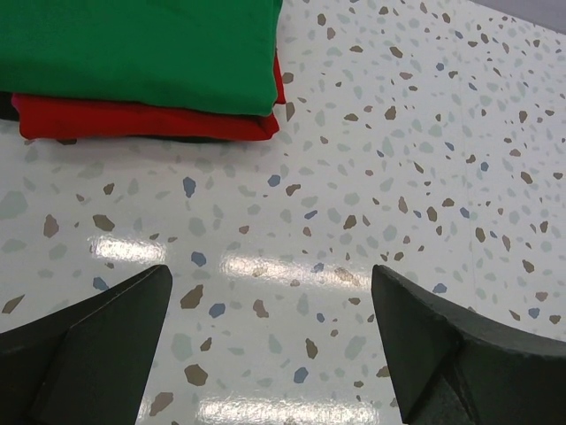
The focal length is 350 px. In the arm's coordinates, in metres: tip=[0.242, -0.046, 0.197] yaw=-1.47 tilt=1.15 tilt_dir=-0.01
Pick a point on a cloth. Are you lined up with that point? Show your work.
Cloth: pixel (46, 117)
Where the gripper would land if it went straight down: (228, 299)
Offset right in the picture ≈ -0.159 m
Offset up in the picture ≈ 0.136 m
Picture right, in the arm's axes = (cos(yaw), sin(yaw)) = (cos(-1.47), sin(-1.47)) = (0.101, -0.995)
Picture up, in the arm's axes = (-sin(yaw), cos(yaw)) = (0.995, 0.101)
Move = offset right × picture right + offset up × picture up = -0.159 × (0.101, -0.995) + 0.136 × (0.995, 0.101) = (0.119, 0.172) m
Target = tip + move = (0.242, -0.046) + (0.119, 0.172) = (0.361, 0.126) m
Distance to move = √(0.119² + 0.172²) = 0.209 m
Lined up (within 0.02 m)? 0.209 ≥ 0.02, so no
